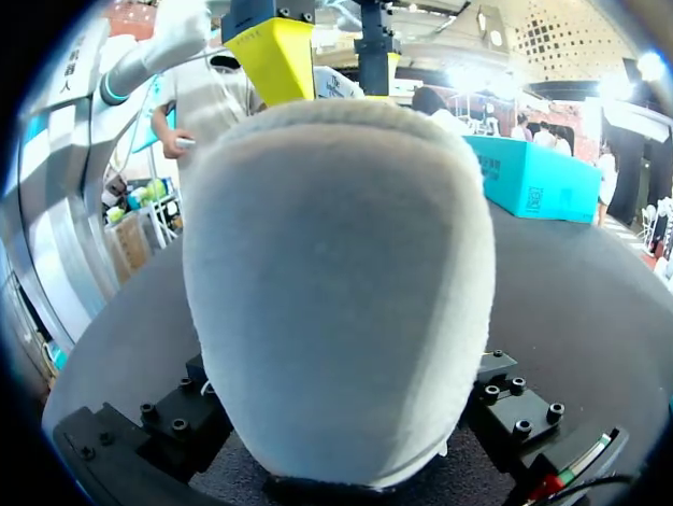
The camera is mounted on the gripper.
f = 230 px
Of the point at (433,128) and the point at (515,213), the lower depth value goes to the point at (433,128).
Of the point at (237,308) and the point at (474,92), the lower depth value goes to the point at (237,308).
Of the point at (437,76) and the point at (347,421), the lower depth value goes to the point at (347,421).
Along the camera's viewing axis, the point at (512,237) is 245 mm out.
